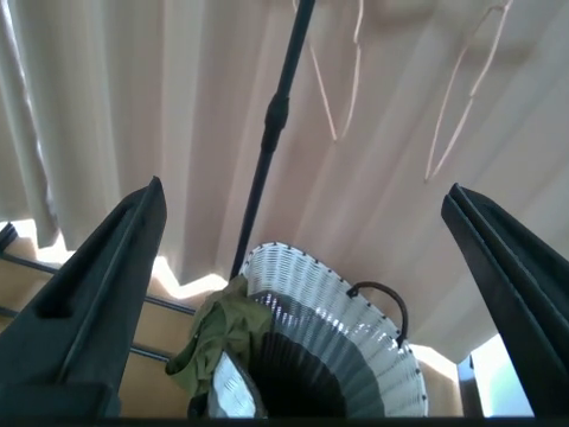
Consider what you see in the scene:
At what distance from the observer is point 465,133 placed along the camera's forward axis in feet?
2.733

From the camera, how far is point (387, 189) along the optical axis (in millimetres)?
960

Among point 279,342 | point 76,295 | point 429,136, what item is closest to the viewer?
point 76,295

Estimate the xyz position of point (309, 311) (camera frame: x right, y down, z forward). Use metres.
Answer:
(0.062, 0.243, 0.958)

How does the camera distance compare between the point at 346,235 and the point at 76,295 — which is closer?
the point at 76,295

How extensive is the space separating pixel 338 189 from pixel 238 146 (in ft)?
0.884

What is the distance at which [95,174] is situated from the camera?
3.234 feet

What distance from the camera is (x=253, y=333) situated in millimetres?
698

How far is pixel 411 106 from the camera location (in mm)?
796

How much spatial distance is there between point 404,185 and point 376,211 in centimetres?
10.8

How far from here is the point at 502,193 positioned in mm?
924

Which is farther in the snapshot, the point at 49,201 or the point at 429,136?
the point at 49,201

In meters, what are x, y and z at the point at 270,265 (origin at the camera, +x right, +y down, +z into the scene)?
(-0.034, 0.124, 0.928)

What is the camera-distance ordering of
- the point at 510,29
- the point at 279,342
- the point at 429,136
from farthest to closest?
1. the point at 279,342
2. the point at 429,136
3. the point at 510,29

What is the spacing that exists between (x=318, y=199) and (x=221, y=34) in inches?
18.10

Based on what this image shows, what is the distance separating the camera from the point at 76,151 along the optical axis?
92.2 cm

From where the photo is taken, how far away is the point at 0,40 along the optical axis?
74.9 cm

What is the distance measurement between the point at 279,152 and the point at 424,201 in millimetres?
390

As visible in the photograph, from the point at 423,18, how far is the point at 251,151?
1.442 feet

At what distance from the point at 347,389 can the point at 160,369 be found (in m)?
0.495

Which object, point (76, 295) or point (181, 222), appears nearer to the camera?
point (76, 295)

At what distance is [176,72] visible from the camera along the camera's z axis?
30.32 inches

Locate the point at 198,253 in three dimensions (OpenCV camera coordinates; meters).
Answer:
(-0.269, 0.124, 1.198)
